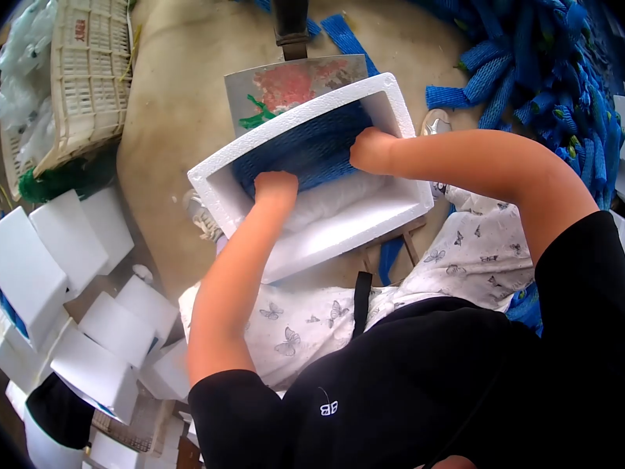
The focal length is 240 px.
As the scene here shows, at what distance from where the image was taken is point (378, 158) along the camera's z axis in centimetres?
32.2

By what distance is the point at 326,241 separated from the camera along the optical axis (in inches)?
17.07

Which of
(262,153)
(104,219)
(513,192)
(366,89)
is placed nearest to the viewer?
(513,192)

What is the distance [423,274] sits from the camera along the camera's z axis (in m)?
0.402

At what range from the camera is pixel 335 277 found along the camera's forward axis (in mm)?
743

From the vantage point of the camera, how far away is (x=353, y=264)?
706 millimetres

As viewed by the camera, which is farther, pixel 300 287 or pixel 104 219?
pixel 300 287

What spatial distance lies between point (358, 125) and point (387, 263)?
407 mm

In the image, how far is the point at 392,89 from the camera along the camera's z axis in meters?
0.278

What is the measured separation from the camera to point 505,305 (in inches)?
13.00

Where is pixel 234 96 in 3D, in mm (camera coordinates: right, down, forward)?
(-157, -276, 408)

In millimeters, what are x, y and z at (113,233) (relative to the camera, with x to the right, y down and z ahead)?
(-569, 2, 512)

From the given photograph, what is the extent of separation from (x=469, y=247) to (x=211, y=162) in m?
0.430

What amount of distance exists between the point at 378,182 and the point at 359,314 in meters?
0.250

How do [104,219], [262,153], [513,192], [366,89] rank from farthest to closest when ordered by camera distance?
1. [104,219]
2. [262,153]
3. [366,89]
4. [513,192]

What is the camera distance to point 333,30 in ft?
1.285

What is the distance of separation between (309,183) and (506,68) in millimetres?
620

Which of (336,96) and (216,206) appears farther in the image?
(216,206)

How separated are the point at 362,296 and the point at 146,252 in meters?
0.698

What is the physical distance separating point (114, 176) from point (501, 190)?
2.650 ft

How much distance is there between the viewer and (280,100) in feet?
1.372

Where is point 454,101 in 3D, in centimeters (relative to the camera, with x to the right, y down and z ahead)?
(37.0, -33.8, 46.9)
